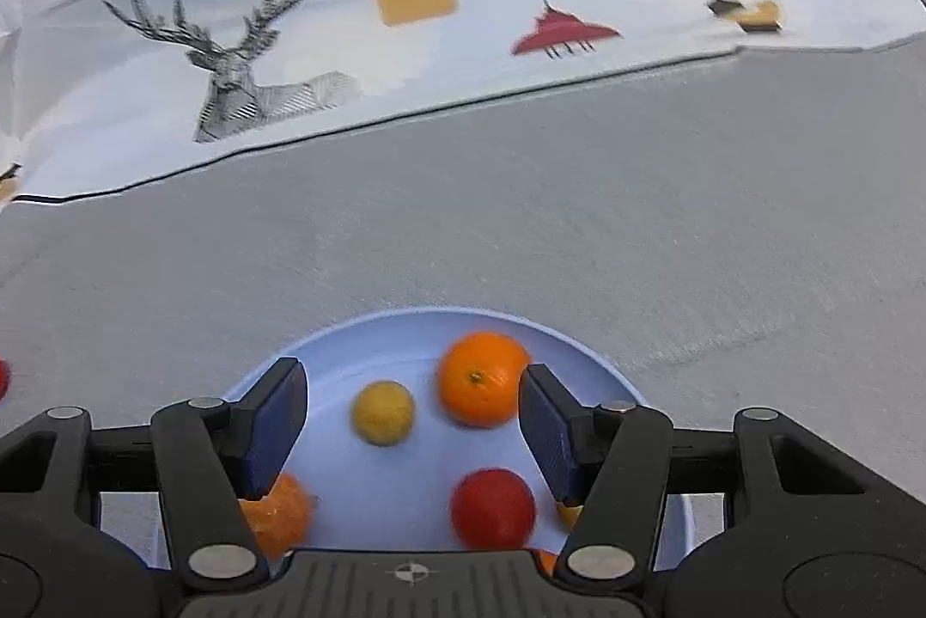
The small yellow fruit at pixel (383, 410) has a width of 2.6 cm.
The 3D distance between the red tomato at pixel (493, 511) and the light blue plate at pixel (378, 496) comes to 5.6 cm.
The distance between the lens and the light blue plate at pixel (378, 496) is 24.2 cm.
